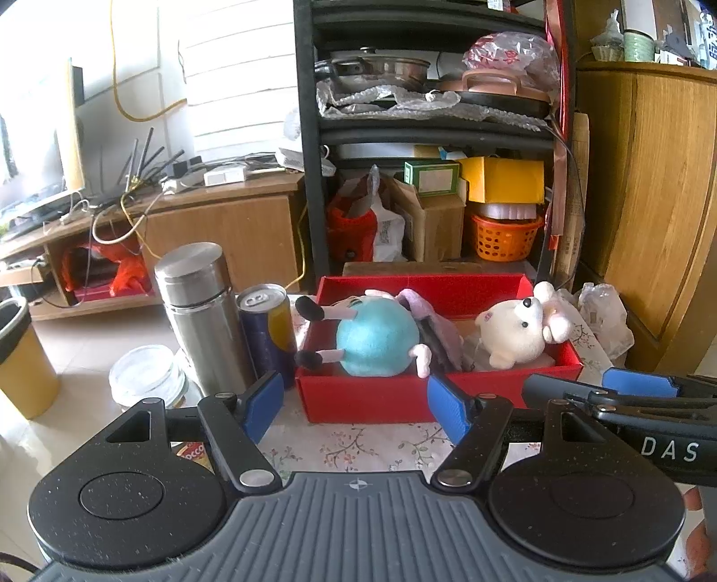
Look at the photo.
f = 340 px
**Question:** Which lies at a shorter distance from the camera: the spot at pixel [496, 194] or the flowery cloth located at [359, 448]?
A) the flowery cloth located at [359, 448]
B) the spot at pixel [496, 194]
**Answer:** A) the flowery cloth located at [359, 448]

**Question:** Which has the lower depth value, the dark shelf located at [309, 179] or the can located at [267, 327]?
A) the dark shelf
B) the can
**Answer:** B) the can

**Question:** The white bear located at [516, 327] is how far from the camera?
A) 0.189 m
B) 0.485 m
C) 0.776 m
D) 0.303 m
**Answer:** D) 0.303 m

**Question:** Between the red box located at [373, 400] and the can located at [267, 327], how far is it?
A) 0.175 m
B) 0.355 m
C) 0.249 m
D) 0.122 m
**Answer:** D) 0.122 m

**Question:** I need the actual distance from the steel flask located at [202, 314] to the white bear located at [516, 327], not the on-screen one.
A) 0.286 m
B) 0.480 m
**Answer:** A) 0.286 m

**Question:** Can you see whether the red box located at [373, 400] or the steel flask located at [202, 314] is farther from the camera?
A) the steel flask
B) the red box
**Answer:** B) the red box

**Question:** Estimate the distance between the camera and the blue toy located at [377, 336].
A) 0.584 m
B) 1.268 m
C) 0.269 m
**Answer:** C) 0.269 m

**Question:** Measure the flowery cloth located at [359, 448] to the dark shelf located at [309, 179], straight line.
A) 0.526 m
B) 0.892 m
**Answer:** A) 0.526 m

